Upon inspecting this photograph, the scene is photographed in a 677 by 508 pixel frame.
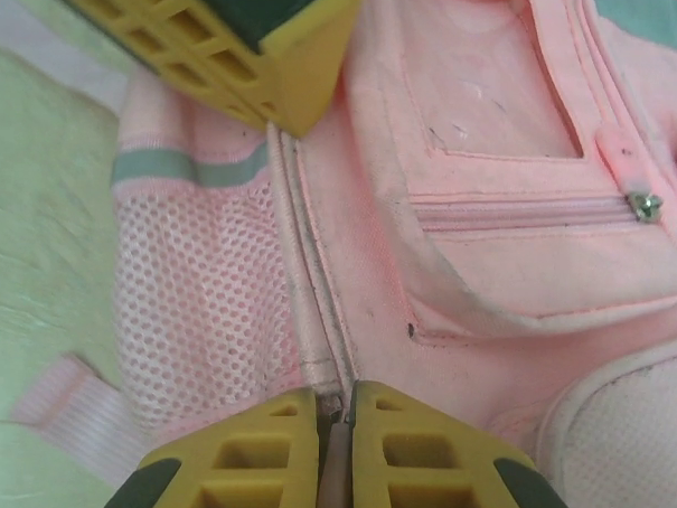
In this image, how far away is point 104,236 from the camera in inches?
7.39

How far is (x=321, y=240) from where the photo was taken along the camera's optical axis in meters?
0.116

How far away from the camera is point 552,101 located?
178mm

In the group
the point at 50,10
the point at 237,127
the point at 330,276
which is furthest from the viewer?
the point at 50,10

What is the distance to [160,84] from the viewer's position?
0.132 meters

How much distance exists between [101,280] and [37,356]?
35mm

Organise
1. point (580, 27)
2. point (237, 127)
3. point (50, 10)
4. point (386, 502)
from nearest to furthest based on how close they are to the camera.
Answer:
point (386, 502)
point (237, 127)
point (580, 27)
point (50, 10)

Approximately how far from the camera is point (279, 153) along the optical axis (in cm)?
11.8

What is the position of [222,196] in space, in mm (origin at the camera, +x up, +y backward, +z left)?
(18, -133, 35)

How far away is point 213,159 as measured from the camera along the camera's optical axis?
136mm

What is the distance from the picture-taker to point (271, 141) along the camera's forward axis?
0.119 m

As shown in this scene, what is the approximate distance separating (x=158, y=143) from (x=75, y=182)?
0.095 metres

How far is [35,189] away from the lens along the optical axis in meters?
0.189

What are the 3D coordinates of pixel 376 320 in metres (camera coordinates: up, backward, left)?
(-0.018, -0.118, -0.010)

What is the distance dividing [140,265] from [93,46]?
17.7 cm

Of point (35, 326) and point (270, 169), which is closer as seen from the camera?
point (270, 169)

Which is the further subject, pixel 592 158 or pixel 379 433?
pixel 592 158

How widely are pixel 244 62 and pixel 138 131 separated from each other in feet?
0.150

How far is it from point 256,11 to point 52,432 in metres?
0.154

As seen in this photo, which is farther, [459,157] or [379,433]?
[459,157]

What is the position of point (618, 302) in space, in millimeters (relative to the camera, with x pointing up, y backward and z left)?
(-15, -137, -87)

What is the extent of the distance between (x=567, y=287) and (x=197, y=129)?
0.408ft

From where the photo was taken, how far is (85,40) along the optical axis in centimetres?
23.2
